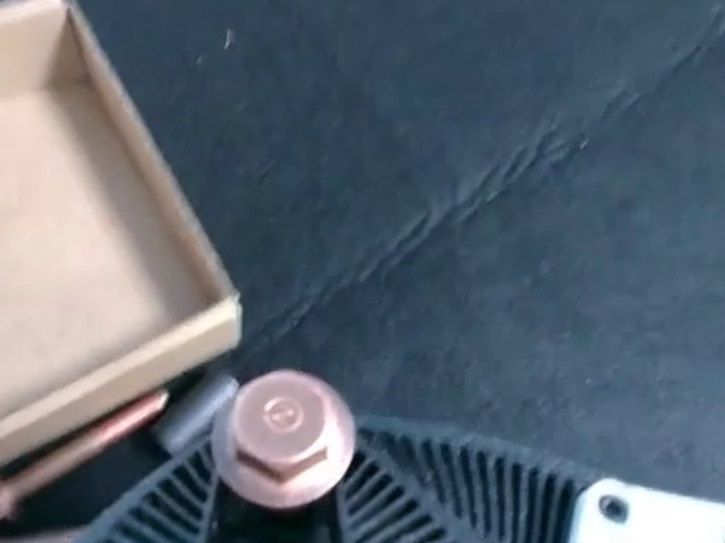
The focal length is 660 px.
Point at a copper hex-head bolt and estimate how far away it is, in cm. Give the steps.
Position in the image: (283, 431)
Edge pixels: (234, 398), (335, 485)
Size in pixels = √((335 - 234)² + (485 - 398)²) = 133 px
Physical size ≈ 2.1 cm
Depth = focal length × physical size / size in pixels = 660 × 2.1 / 133 = 10.4 cm
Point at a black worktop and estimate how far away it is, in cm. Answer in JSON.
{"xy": [537, 217], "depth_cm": 30.8}
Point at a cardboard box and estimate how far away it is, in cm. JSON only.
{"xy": [85, 395], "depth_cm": 22.0}
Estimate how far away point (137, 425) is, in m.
0.254
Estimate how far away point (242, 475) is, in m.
0.104
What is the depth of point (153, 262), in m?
0.263
